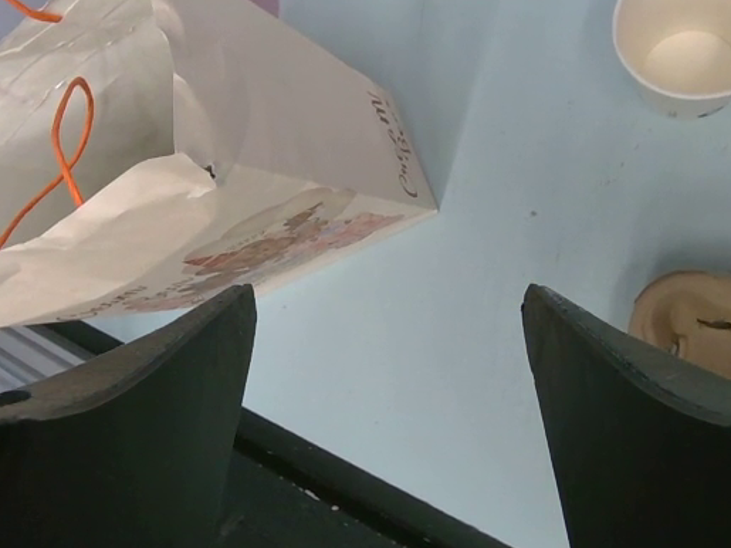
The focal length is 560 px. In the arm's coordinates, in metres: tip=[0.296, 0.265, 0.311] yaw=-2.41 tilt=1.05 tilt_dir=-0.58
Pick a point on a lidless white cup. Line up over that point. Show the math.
Lidless white cup: pixel (713, 14)
Spot straight below the gripper: (559, 294)
Error right in the image ≈ 0.109 m
Error up in the image ≈ 0.174 m
Image right, in the arm's axes = (cos(yaw), sin(yaw)) = (cos(-2.41), sin(-2.41)) = (-0.744, -0.668)
Image up, in the arm's axes = (-sin(yaw), cos(yaw)) = (0.668, -0.744)
Move = error right × image right + error up × image up = 0.109 × (-0.744, -0.668) + 0.174 × (0.668, -0.744) = (0.035, -0.202) m
New position = tip + move = (0.296, 0.265) + (0.035, -0.202) = (0.331, 0.063) m
Distance to move = √(0.035² + (-0.202)²) = 0.205 m
Lined up before the move (within 0.02 m)? 0.205 ≥ 0.02, so no
